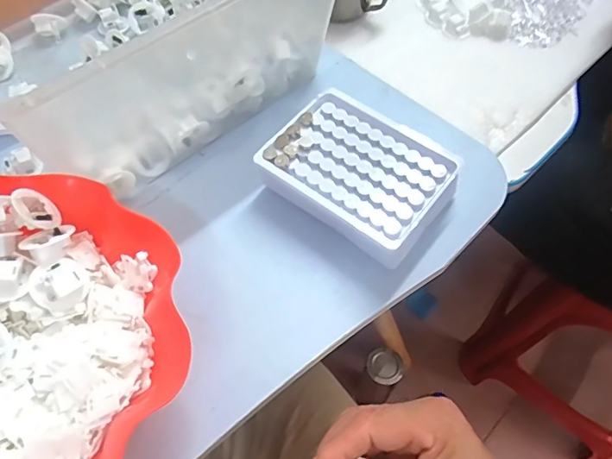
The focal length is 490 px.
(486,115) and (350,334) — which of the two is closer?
(350,334)

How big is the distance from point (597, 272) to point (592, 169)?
12.9 centimetres

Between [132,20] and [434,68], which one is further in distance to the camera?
[434,68]

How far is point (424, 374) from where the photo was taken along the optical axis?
97.8 cm

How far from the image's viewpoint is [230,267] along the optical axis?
370 mm

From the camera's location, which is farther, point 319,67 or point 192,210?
point 319,67

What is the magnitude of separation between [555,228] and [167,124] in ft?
1.594

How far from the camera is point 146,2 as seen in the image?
0.496 metres

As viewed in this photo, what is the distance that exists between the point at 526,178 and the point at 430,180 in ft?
0.592

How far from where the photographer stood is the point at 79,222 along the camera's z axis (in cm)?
33.8

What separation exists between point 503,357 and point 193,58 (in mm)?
760

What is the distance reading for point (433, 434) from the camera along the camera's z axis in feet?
0.856

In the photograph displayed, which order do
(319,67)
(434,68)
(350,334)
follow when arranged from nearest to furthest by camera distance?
(350,334) < (319,67) < (434,68)

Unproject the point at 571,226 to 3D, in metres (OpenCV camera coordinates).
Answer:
(0.322, -0.004, 0.595)

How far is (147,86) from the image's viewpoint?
43.5cm

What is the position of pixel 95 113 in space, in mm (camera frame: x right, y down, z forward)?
(-184, -101, 429)

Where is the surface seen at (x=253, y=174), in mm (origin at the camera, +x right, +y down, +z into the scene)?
(-43, -45, 403)

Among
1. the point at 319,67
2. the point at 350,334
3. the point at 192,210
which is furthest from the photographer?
the point at 319,67

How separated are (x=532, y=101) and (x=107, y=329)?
473mm

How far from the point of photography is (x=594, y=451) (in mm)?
884

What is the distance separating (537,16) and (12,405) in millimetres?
655

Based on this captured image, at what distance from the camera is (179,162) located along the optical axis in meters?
0.418

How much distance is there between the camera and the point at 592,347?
1023 millimetres
